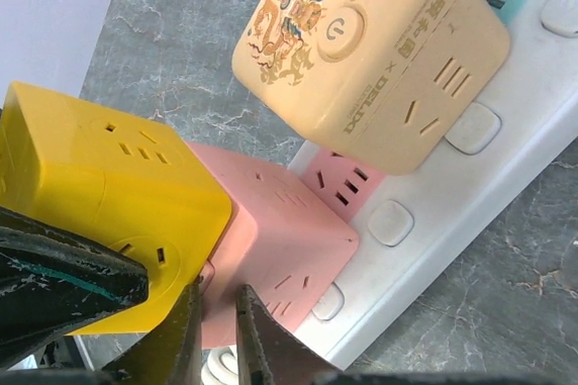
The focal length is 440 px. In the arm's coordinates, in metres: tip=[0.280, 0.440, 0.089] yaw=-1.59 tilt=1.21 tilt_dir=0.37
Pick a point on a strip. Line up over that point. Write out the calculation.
Strip: pixel (447, 193)
Going straight down, the gripper lands at: (221, 293)
Gap right in the image ≈ 0.058 m
Gap up in the image ≈ 0.033 m
Image right, in the arm's axes = (cos(yaw), sin(yaw)) = (cos(-1.59), sin(-1.59)) = (-0.019, -1.000)
Image up, in the arm's axes = (-sin(yaw), cos(yaw)) = (1.000, -0.019)
Move = gap right × image right + gap up × image up = 0.058 × (-0.019, -1.000) + 0.033 × (1.000, -0.019) = (0.032, -0.059) m
Goal = tip + move = (0.280, 0.440) + (0.032, -0.059) = (0.312, 0.381) m
Distance to move = √(0.032² + (-0.059)²) = 0.067 m
Lined up before the move (within 0.02 m)? 0.067 ≥ 0.02, so no
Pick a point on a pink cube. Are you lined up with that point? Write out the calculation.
Pink cube: pixel (275, 248)
Going straight down, the gripper lands at: (221, 293)
Gap right in the image ≈ 0.017 m
Gap up in the image ≈ 0.014 m
Image right, in the arm's axes = (cos(yaw), sin(yaw)) = (cos(-1.59), sin(-1.59)) = (-0.019, -1.000)
Image up, in the arm's axes = (-sin(yaw), cos(yaw)) = (1.000, -0.019)
Move = gap right × image right + gap up × image up = 0.017 × (-0.019, -1.000) + 0.014 × (1.000, -0.019) = (0.014, -0.017) m
Goal = tip + move = (0.280, 0.440) + (0.014, -0.017) = (0.294, 0.423) m
Distance to move = √(0.014² + (-0.017)²) = 0.022 m
Lined up (within 0.02 m)? 0.022 ≥ 0.02, so no
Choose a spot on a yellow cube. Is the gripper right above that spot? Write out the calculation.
Yellow cube: pixel (104, 193)
Going straight down, the gripper lands at: (221, 293)
Gap right in the image ≈ 0.010 m, after correcting for the viewing angle (in raw pixels, the point is left of the landing spot)
Gap up in the image ≈ 0.023 m
Image right, in the arm's axes = (cos(yaw), sin(yaw)) = (cos(-1.59), sin(-1.59)) = (-0.019, -1.000)
Image up, in the arm's axes = (-sin(yaw), cos(yaw)) = (1.000, -0.019)
Move = gap right × image right + gap up × image up = 0.010 × (-0.019, -1.000) + 0.023 × (1.000, -0.019) = (0.023, -0.010) m
Goal = tip + move = (0.280, 0.440) + (0.023, -0.010) = (0.303, 0.430) m
Distance to move = √(0.023² + (-0.010)²) = 0.025 m
Lined up (within 0.02 m)? 0.025 ≥ 0.02, so no
